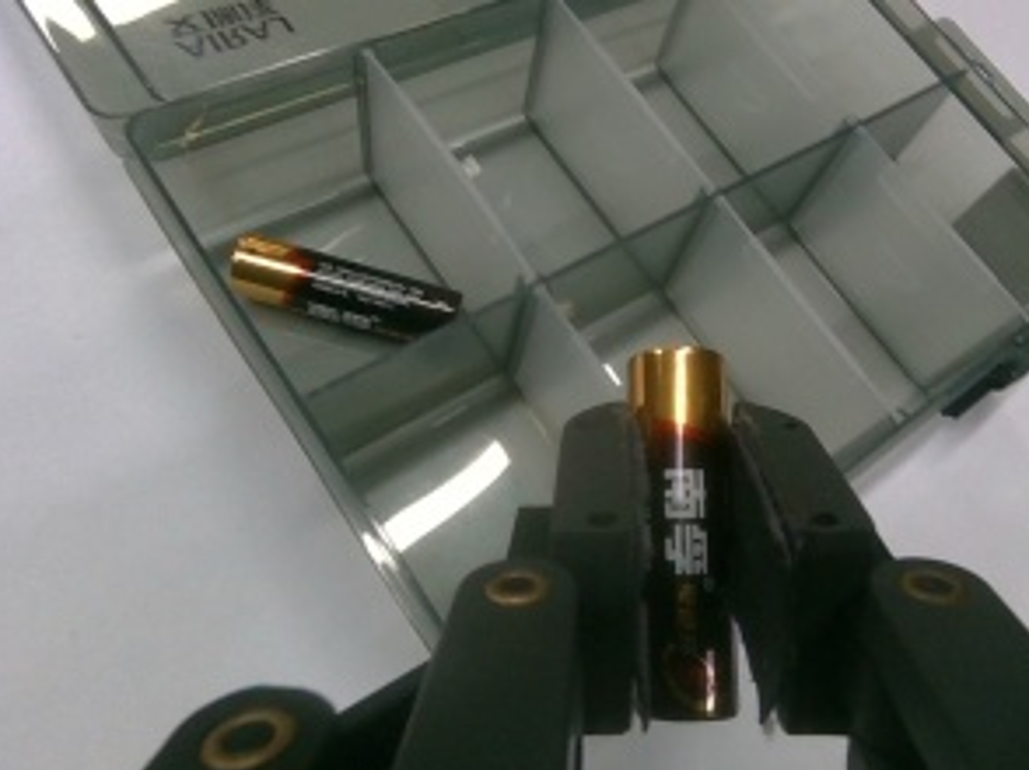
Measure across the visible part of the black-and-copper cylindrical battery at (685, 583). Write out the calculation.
Real size ≈ 4.5 cm
Edges: (677, 348), (691, 718)
Size in pixels = √((691 − 677)² + (718 − 348)²) = 370 px
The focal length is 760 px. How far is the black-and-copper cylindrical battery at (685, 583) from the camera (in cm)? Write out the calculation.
Distance = focal length × real size ÷ size in pixels = 760 × 4.5 ÷ 370 = 9.2 cm
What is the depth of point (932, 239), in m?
0.18
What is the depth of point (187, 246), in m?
0.13
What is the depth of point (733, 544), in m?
0.09
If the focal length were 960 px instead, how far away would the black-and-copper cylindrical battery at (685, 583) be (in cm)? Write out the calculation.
Distance = focal length × real size ÷ size in pixels = 960 × 4.5 ÷ 370 = 11.7 cm
